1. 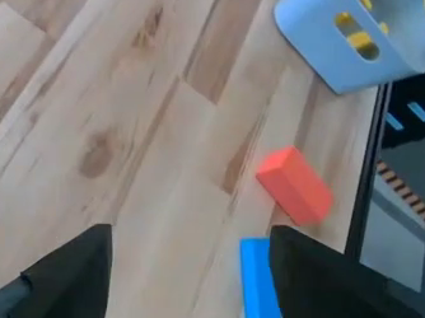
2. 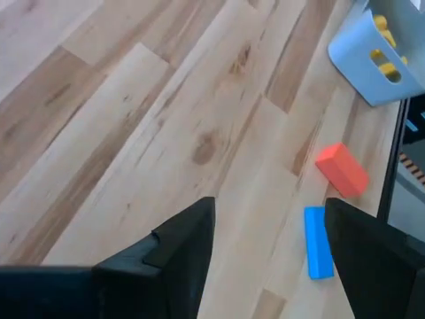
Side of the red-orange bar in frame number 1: right.
